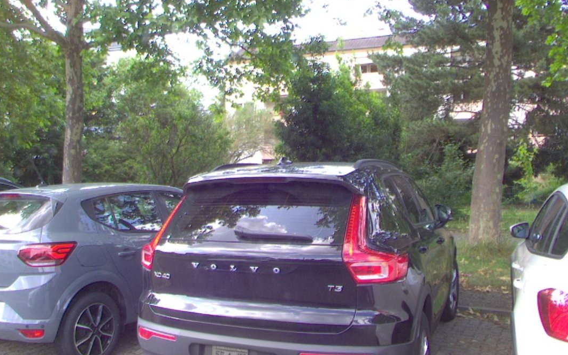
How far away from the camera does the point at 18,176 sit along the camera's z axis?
110 ft

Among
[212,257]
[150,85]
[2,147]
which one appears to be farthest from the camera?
[2,147]

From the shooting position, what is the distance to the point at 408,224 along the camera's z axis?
3466 mm

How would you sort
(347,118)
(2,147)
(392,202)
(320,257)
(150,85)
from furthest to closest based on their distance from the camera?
(2,147) > (347,118) > (150,85) > (392,202) > (320,257)

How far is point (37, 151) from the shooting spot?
31.8 metres

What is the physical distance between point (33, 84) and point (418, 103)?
54.0 feet

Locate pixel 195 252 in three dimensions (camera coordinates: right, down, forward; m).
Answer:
(-0.51, 0.41, 2.96)

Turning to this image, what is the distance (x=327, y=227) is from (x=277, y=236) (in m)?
0.27

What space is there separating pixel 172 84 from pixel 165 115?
2050 centimetres

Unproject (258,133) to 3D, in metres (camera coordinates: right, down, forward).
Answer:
(-1.49, -2.43, 30.04)

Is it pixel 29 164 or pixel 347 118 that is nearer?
pixel 347 118

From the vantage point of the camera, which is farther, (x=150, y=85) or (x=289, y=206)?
(x=150, y=85)

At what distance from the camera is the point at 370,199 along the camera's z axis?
3.20 meters

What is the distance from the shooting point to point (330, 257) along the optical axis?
2756 millimetres

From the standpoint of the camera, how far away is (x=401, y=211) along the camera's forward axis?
11.7ft

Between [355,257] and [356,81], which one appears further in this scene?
[356,81]

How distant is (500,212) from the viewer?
8881 millimetres

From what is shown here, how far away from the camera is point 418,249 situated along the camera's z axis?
11.1 feet

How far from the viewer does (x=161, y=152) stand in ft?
67.7

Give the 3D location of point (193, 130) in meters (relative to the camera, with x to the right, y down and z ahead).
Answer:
(-3.47, -1.72, 20.02)

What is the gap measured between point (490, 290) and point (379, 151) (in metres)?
9.71

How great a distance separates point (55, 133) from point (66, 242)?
3190cm

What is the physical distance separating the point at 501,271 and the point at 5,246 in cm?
663
